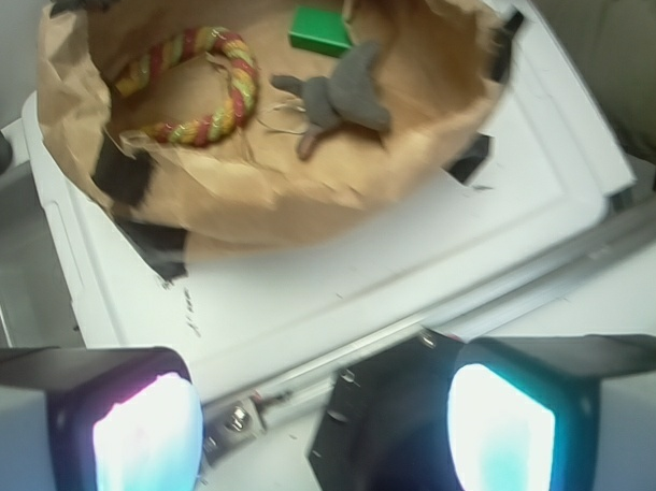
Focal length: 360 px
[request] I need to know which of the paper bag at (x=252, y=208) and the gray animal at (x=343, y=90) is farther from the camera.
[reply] the gray animal
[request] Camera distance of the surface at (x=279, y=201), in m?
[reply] 0.140 m
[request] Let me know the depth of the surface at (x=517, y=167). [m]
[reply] 0.270 m
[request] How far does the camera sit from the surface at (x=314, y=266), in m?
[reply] 0.262 m
